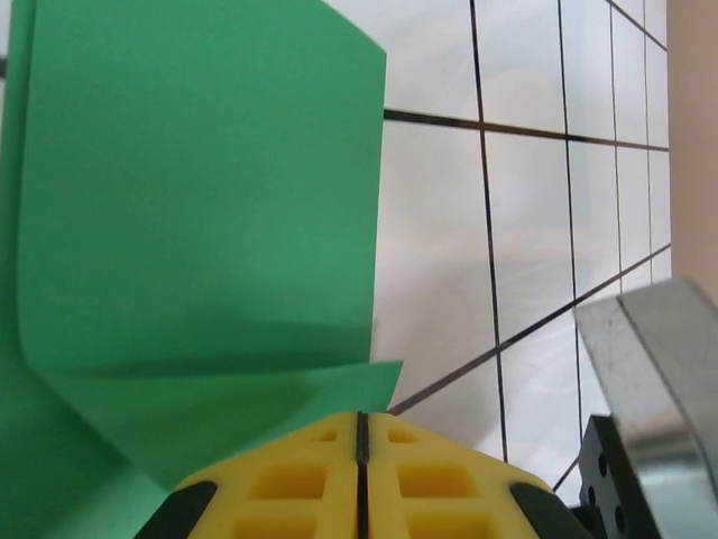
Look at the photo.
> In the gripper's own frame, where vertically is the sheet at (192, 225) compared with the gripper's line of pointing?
up by 3.7 cm
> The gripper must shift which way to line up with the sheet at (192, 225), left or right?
left
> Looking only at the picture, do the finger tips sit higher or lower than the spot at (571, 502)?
higher
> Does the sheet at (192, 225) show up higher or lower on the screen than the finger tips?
higher
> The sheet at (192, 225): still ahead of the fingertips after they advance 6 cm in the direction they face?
no
